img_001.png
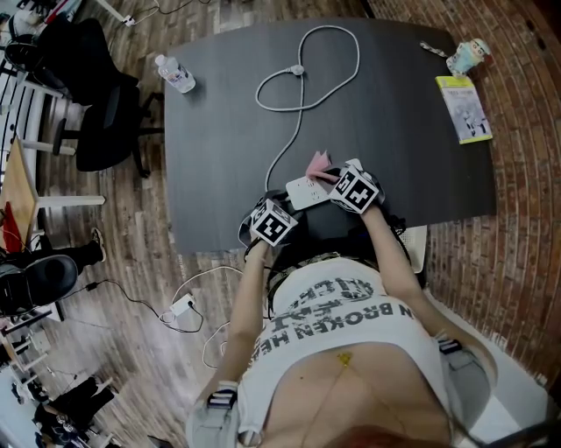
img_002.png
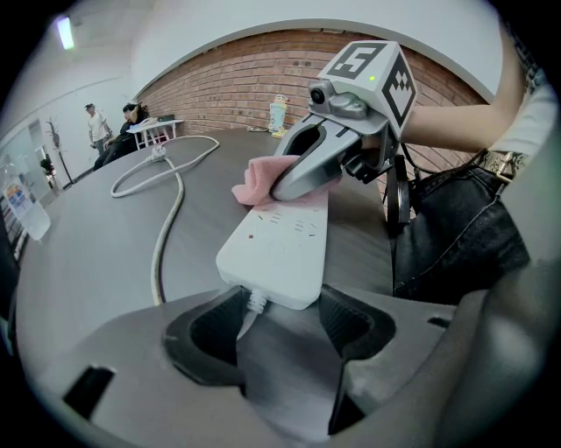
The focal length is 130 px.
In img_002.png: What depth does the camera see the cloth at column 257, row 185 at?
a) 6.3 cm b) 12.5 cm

b) 12.5 cm

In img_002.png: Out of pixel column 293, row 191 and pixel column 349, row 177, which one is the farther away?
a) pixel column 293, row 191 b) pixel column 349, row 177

b) pixel column 349, row 177

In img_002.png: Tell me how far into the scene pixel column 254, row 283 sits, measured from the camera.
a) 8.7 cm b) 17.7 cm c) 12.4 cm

a) 8.7 cm

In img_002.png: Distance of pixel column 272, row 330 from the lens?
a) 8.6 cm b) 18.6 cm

a) 8.6 cm

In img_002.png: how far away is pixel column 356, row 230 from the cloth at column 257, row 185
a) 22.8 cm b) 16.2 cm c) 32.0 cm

b) 16.2 cm

